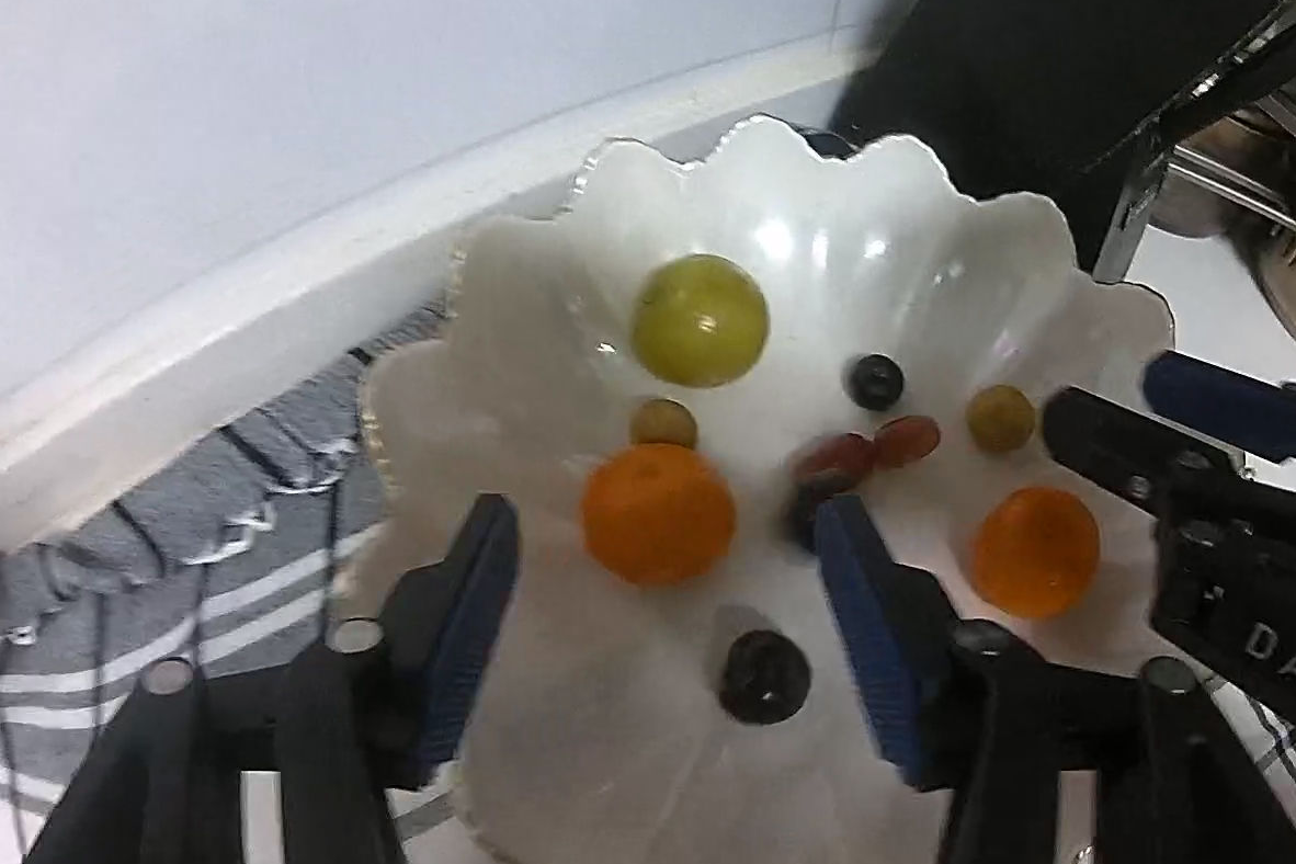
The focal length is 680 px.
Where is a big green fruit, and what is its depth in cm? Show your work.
Location: (701, 321)
Endpoints: (631, 320), (770, 320)
Apparent size = 770 - 631 = 139 px
True size ≈ 4.9 cm
Depth = focal length × true size / apparent size = 680 × 4.9 / 139 = 24.0 cm
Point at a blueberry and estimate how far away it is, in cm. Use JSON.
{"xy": [876, 381], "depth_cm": 24.7}
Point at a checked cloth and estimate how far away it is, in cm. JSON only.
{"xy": [127, 634], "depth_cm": 17.9}
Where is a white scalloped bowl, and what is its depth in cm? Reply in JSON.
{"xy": [839, 239], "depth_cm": 26.9}
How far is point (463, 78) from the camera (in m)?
0.236
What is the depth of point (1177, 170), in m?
0.277
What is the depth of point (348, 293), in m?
0.247
